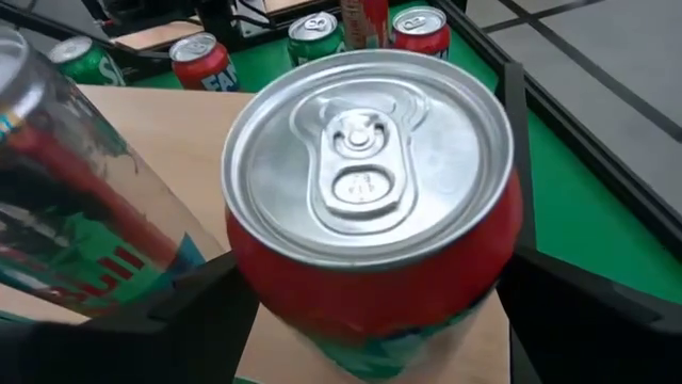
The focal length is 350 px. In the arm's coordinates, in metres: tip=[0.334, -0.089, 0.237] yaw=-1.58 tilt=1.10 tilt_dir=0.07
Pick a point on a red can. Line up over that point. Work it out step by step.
Red can: pixel (373, 188)
Where the gripper would land: (375, 252)
Gap right in the picture ≈ 0.003 m
Gap up in the picture ≈ -0.018 m (measured parallel to the ground, though from here the point appears above the landing spot)
Picture right, in the arm's axes = (cos(yaw), sin(yaw)) = (cos(-1.58), sin(-1.58)) = (-0.009, -1.000)
Picture up, in the arm's axes = (-sin(yaw), cos(yaw)) = (1.000, -0.009)
Move = gap right · picture right + gap up · picture up = 0.003 · (-0.009, -1.000) + (-0.018) · (1.000, -0.009) = (-0.018, -0.003) m
Goal = tip + move = (0.334, -0.089) + (-0.018, -0.003) = (0.316, -0.092) m
Distance to move = √((-0.018)² + (-0.003)²) = 0.018 m
Lined up before moving (within 0.02 m)? 0.018 < 0.02, so yes
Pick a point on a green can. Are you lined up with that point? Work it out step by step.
Green can: pixel (315, 33)
Where the gripper would land: (375, 252)
Gap right in the picture ≈ -0.049 m
Gap up in the picture ≈ 0.310 m
Picture right, in the arm's axes = (cos(yaw), sin(yaw)) = (cos(-1.58), sin(-1.58)) = (-0.009, -1.000)
Picture up, in the arm's axes = (-sin(yaw), cos(yaw)) = (1.000, -0.009)
Move = gap right · picture right + gap up · picture up = -0.049 · (-0.009, -1.000) + 0.310 · (1.000, -0.009) = (0.310, 0.046) m
Goal = tip + move = (0.334, -0.089) + (0.310, 0.046) = (0.644, -0.043) m
Distance to move = √(0.310² + 0.046²) = 0.313 m
Lined up (within 0.02 m)? 0.313 ≥ 0.02, so no
